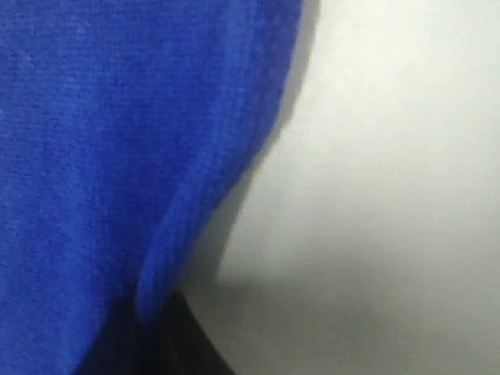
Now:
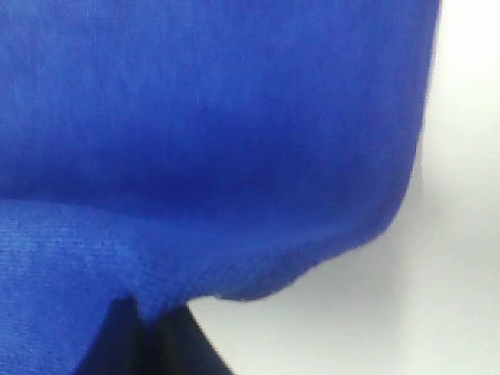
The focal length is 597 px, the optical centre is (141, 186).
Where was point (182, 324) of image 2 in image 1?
on the gripper
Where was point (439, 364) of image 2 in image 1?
out of view
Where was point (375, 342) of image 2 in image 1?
out of view
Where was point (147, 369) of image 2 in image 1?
on the gripper
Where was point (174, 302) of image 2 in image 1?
on the gripper
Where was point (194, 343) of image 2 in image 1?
on the gripper
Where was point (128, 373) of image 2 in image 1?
on the gripper
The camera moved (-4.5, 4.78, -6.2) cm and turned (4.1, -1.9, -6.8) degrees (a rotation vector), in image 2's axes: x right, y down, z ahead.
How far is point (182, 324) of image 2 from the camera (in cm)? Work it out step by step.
Match in image 1: it moves with the camera, so can't triangulate
Depth ≈ 10.3 cm
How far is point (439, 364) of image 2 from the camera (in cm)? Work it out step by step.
Match in image 1: out of view, so can't triangulate
Depth ≈ 18.0 cm
